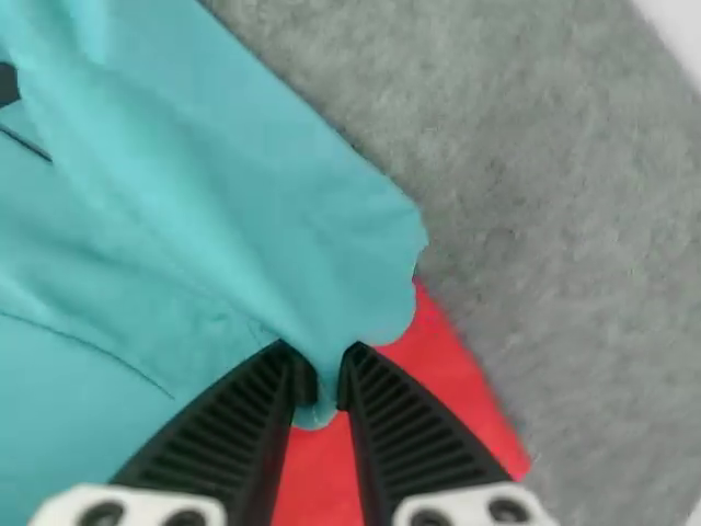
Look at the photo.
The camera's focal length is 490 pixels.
The nearer to the camera, of the surface at (628, 229) and the surface at (439, 472), is the surface at (439, 472).
The image puts the surface at (644, 356) at a depth of 14.2 inches.
The camera is separated from the surface at (574, 203) by 12.6 inches.
As the crow flies, the surface at (501, 253) to the surface at (644, 356) is 5.9 inches.
In the real scene, the surface at (628, 229) and the surface at (439, 472) are separated by 12.2 inches, point to point.
